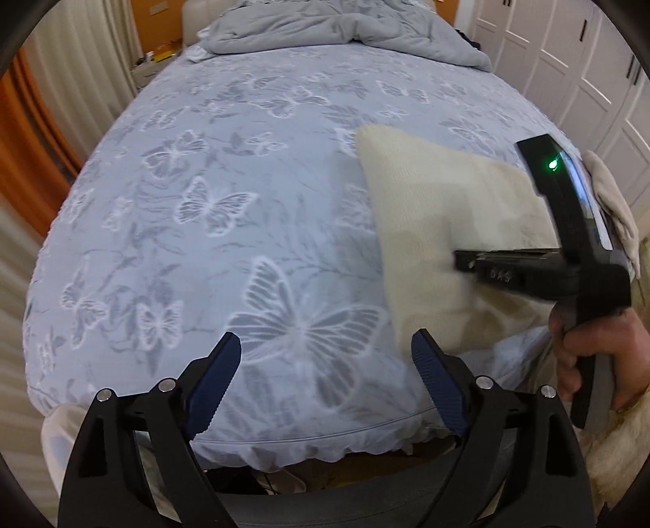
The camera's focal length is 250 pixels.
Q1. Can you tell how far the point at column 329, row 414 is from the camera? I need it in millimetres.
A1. ~194 mm

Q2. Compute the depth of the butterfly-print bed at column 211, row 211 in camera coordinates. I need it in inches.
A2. ~11.3 in

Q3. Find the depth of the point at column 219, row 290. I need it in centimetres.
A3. ~24.0 cm

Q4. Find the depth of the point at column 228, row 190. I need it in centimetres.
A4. ~30.3 cm

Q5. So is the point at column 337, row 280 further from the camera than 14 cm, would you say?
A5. yes

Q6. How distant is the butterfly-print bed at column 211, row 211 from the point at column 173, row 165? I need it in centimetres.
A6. ~14.9 cm

